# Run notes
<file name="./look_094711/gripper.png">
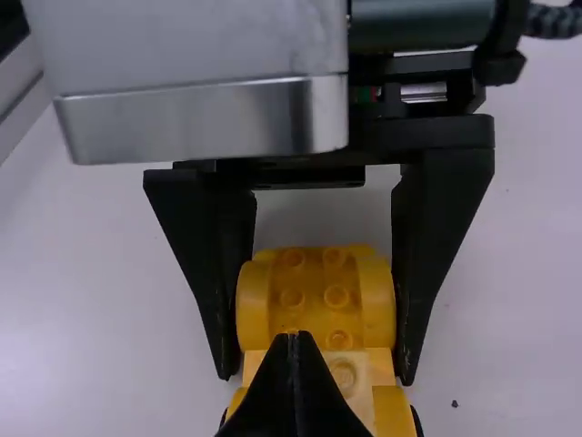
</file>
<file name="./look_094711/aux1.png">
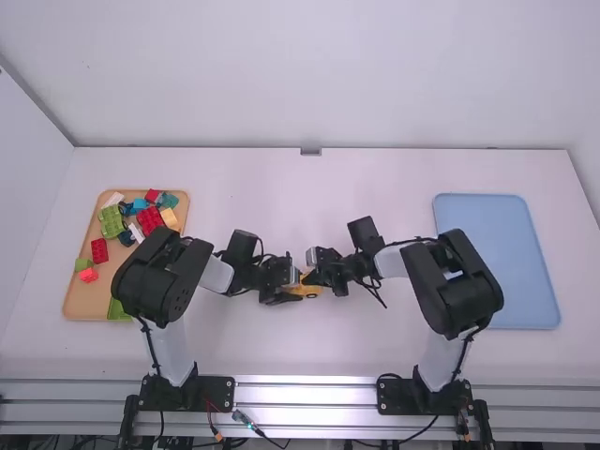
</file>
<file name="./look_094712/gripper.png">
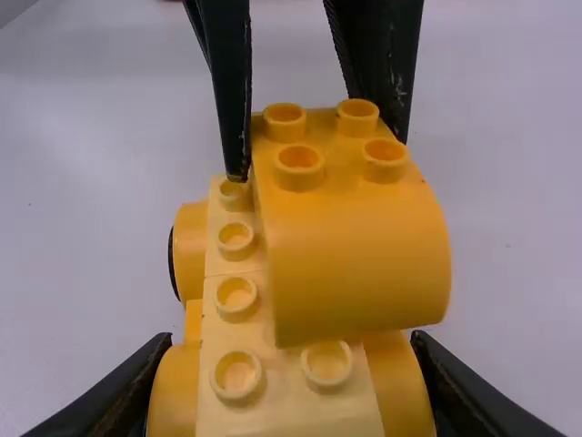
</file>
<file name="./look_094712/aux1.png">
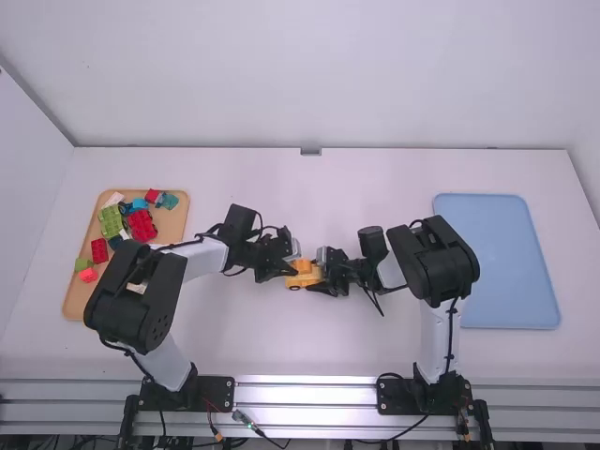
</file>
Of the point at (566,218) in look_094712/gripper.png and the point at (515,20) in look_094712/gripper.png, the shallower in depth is the point at (566,218) in look_094712/gripper.png.
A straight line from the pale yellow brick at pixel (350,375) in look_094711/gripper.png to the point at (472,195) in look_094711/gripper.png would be 2.5 inches long.
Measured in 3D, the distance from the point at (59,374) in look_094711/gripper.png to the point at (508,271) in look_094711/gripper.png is 7.6 inches.
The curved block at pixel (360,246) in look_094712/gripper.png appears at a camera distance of 2.5 inches.
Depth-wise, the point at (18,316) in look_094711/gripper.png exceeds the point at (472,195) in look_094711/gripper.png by 2.6 inches.
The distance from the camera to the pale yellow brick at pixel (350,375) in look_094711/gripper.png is 4.2 inches.
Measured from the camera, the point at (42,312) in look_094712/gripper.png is 4.7 inches away.
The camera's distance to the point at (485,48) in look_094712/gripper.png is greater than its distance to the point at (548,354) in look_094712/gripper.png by 5.5 inches.
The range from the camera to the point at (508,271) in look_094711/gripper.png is 6.0 inches.
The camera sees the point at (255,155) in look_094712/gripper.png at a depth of 3.0 inches.
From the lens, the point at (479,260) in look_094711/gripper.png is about 6.2 inches away.
